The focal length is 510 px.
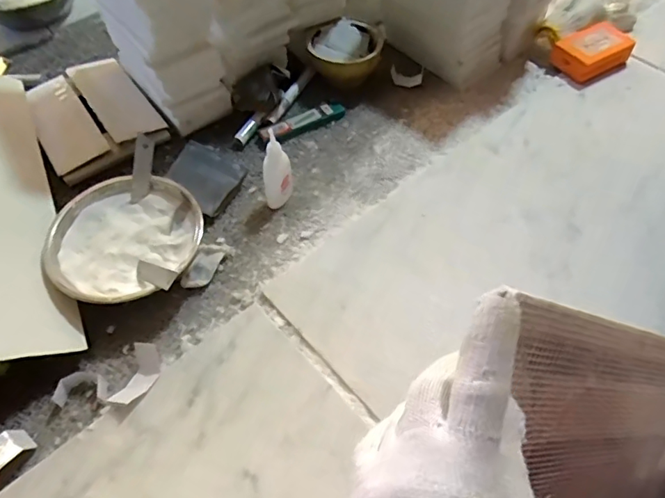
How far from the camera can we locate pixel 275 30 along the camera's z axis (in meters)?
0.642

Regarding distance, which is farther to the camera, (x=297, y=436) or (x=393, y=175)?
(x=393, y=175)

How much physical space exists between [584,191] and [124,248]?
0.492 meters

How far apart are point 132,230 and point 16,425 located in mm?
202

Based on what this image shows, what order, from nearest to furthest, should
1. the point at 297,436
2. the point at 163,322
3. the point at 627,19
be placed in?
the point at 297,436 → the point at 163,322 → the point at 627,19

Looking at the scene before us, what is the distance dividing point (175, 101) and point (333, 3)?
0.256m

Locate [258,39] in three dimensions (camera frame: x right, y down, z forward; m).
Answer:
(-0.093, -0.262, 0.641)

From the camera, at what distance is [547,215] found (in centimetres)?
54.0

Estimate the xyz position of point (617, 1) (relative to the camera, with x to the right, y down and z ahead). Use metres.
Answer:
(0.424, -0.369, 0.761)

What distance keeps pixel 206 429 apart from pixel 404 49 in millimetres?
563

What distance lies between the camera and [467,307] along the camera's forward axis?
491 mm

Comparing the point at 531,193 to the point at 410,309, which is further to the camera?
the point at 531,193

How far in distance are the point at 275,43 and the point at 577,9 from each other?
405mm

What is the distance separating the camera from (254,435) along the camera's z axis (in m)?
0.423

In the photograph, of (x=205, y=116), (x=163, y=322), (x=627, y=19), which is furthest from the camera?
(x=627, y=19)

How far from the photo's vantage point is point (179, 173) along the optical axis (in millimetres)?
566

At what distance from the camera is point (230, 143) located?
2.074ft

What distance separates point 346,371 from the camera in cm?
45.9

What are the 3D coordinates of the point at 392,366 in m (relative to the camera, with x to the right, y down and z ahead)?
(0.054, 0.105, 0.460)

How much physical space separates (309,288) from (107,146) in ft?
0.987

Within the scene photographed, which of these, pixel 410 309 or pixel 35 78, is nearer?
pixel 410 309

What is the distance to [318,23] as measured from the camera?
27.24 inches

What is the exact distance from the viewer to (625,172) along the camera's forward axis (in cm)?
58.0
